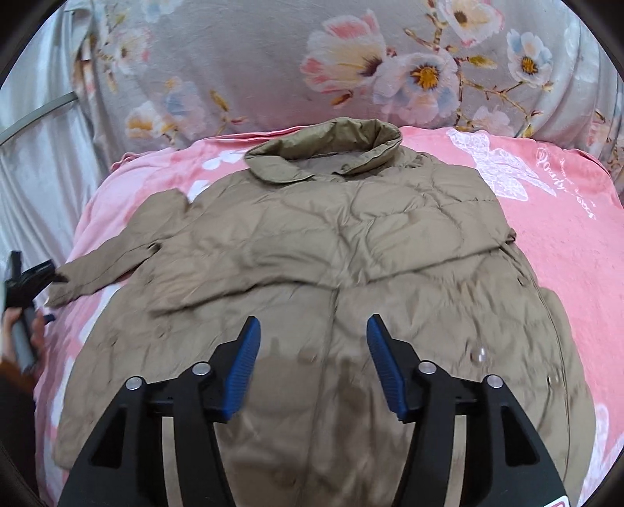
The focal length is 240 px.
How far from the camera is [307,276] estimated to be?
0.654ft

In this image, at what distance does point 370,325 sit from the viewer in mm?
112

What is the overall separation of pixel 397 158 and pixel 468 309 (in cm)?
26.9

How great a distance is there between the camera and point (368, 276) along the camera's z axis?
0.193m

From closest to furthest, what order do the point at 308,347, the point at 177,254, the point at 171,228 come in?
the point at 308,347, the point at 177,254, the point at 171,228

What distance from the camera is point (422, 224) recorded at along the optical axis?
0.227 metres

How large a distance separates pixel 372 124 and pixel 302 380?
14.08 inches

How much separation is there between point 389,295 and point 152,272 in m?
0.259

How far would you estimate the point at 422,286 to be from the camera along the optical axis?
0.582 feet

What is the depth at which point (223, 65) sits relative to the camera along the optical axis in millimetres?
377

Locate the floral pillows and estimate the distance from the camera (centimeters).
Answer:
[351, 66], 36.3 centimeters

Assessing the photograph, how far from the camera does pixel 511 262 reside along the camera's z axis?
16.6 cm

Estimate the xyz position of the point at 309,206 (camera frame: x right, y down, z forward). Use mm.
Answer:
(-5, -61, 268)

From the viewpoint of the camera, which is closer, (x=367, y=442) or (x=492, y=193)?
(x=367, y=442)

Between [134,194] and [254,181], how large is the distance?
0.327 metres

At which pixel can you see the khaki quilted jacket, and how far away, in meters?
(343, 273), 0.199 meters

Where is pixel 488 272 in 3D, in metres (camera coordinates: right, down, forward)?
(0.148, 0.010, 0.167)

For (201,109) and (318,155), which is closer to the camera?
(318,155)

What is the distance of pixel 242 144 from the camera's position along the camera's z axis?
1.806 feet
